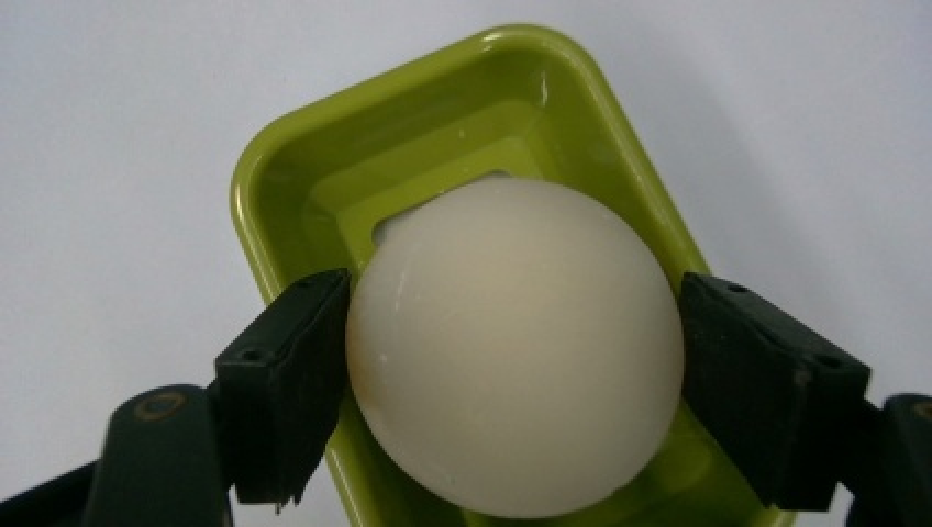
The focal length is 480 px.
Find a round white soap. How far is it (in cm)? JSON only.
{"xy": [515, 334], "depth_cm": 7.4}
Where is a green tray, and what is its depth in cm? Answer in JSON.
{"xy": [502, 104], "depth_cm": 12.8}
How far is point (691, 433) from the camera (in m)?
0.11
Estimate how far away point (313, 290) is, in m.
0.08
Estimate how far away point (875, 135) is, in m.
0.14
